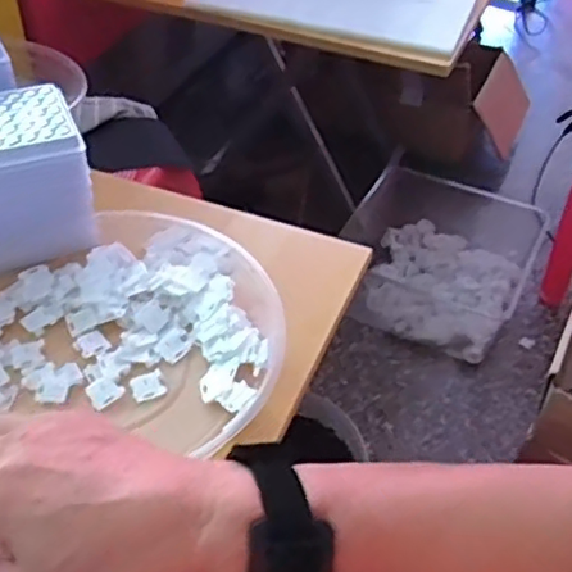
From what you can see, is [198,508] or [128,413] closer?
[198,508]

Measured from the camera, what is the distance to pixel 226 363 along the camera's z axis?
0.538m

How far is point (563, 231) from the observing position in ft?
4.222

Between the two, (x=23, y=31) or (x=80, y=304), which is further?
(x=23, y=31)

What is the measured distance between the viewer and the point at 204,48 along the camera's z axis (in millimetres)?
1779

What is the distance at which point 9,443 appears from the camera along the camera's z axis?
0.344 meters

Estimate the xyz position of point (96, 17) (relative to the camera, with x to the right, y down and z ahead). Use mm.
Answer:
(-300, -426, 1170)

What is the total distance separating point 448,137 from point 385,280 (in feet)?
1.400

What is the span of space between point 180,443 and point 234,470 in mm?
148

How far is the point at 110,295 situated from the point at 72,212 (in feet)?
0.252

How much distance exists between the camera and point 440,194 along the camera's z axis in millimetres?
1454

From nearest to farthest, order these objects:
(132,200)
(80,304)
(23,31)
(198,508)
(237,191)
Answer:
(198,508) < (80,304) < (132,200) < (23,31) < (237,191)

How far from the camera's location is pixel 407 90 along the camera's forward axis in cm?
153.7

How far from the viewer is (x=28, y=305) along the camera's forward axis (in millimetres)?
577

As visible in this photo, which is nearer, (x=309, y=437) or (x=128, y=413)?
(x=128, y=413)

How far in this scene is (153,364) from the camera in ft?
1.779

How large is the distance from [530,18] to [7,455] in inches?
80.04

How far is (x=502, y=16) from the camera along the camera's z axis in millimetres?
2034

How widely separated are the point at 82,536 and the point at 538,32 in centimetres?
201.3

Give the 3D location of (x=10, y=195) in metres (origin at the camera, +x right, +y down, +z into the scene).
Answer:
(-0.207, -0.068, 0.562)

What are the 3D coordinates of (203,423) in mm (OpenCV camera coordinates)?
(-55, 92, 507)

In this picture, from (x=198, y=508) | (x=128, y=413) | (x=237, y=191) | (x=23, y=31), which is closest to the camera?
(x=198, y=508)

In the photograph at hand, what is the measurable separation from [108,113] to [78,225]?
361 millimetres
